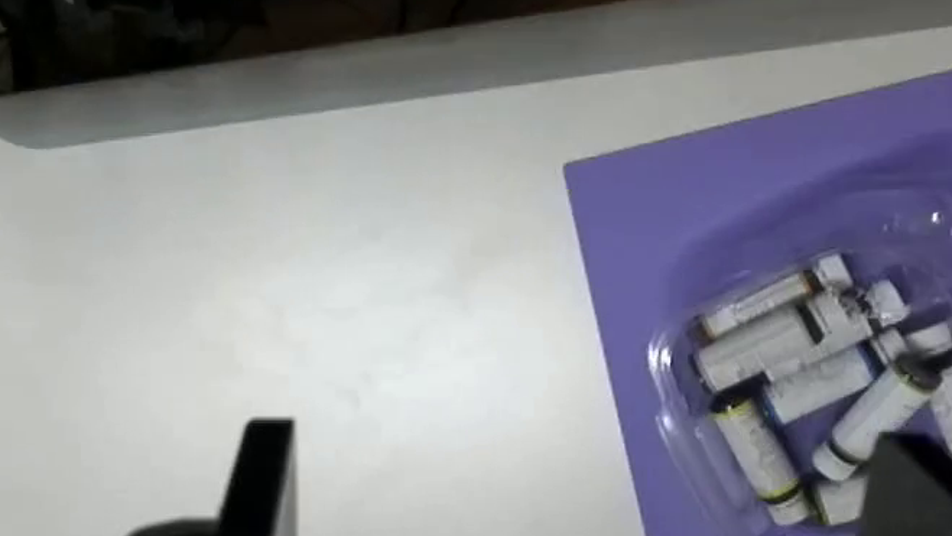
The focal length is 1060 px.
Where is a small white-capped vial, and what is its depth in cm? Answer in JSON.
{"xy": [840, 377], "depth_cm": 55.3}
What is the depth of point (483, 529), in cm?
65.0
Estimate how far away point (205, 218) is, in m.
0.635
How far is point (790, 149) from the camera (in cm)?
55.3
